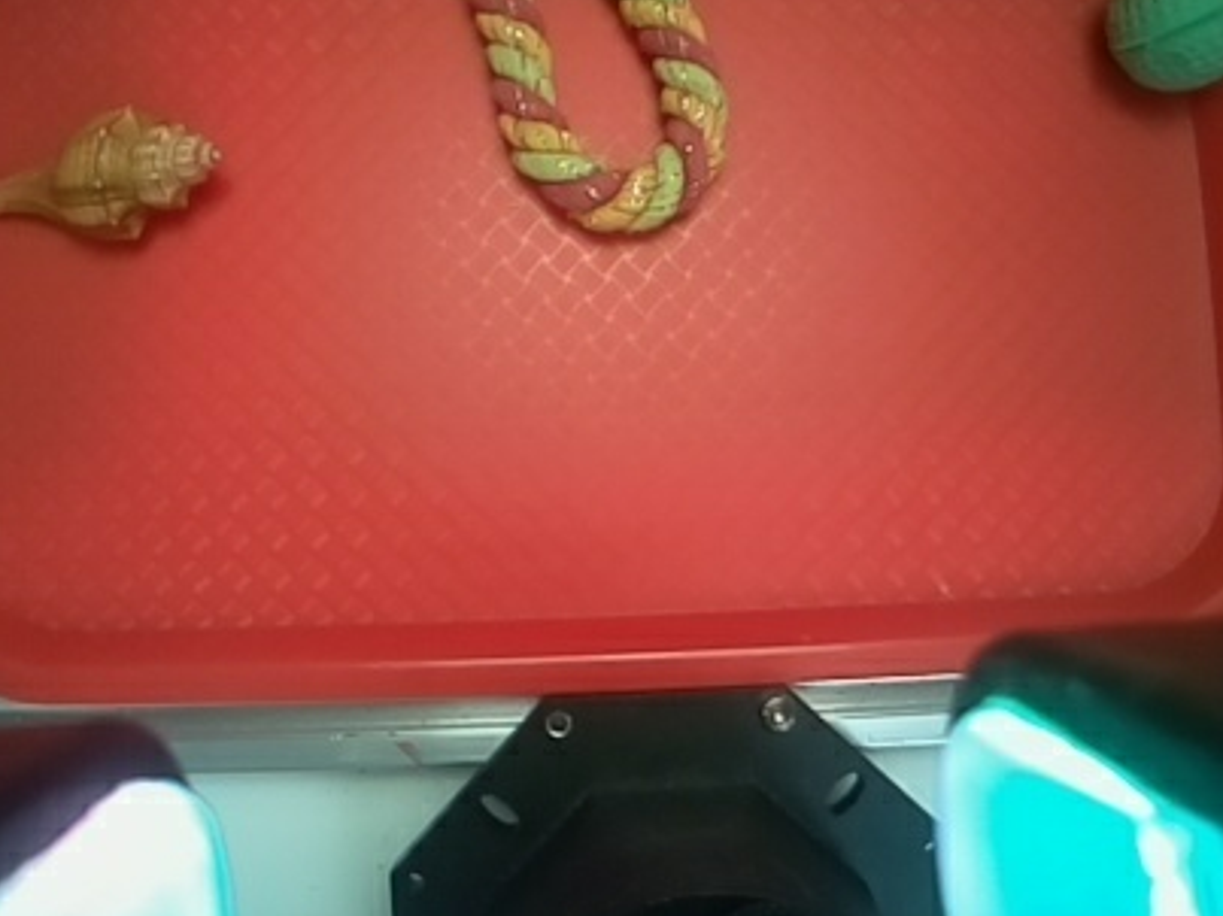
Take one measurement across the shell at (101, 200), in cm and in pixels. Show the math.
True size ≈ 2.8 cm
Edges: (69, 144), (125, 241)
Size in pixels = sqrt((125 - 69)^2 + (241 - 144)^2) = 112 px
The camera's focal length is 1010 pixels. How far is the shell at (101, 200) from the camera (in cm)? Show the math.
Depth = focal length * true size / size in pixels = 1010 * 2.8 / 112 = 25.2 cm
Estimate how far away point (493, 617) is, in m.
0.276
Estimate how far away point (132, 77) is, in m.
0.282
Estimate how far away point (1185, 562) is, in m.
0.278
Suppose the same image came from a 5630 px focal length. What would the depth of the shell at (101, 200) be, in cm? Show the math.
Depth = focal length * true size / size in pixels = 5630 * 2.8 / 112 = 140.7 cm
